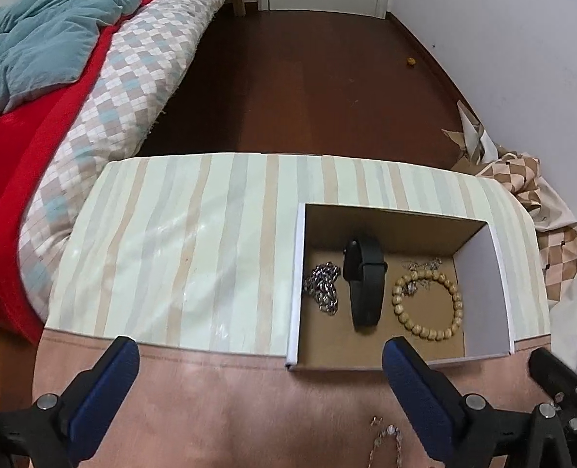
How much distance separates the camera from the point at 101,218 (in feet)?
0.950

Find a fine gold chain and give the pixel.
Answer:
(398, 458)

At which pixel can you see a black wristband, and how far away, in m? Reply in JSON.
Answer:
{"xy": [363, 279], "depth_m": 0.221}

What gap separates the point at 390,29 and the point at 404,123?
3.796 ft

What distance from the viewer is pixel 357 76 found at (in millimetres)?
1216

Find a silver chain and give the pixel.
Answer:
[324,283]

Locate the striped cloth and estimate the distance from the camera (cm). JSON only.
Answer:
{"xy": [184, 234], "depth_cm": 28.4}

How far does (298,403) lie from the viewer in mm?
213

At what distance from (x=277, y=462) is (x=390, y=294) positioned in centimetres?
17.8

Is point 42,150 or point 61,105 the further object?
point 61,105

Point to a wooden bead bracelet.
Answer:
[426, 294]

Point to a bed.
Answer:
(15,117)

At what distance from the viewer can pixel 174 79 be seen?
1.613 ft

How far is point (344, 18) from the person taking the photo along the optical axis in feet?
5.395

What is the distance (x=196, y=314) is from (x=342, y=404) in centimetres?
14.8

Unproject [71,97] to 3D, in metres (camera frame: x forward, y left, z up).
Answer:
(0.351, 0.344, 0.233)

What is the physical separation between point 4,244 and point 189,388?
26.8 centimetres

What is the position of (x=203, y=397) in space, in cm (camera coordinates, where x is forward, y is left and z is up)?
(21.0, 6.8, -13.5)

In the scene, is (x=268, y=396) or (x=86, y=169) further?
(x=86, y=169)

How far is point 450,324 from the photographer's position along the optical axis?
0.249 metres

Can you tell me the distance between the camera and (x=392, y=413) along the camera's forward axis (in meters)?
0.209

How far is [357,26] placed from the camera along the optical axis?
5.175 feet

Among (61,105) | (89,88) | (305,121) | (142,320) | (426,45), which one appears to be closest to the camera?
(142,320)
